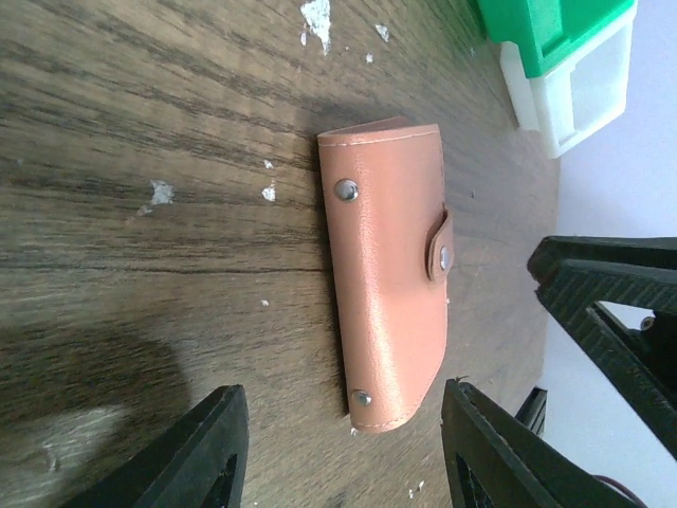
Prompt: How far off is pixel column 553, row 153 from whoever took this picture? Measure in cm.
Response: ~36 cm

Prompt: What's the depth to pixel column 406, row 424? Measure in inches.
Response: ~8 in

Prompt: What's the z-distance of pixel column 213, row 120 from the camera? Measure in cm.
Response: ~10 cm

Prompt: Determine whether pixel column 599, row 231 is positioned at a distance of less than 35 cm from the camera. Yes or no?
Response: no

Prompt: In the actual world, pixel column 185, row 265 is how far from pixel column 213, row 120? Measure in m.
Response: ~0.03 m

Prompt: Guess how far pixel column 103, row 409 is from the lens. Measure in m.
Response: ~0.08 m

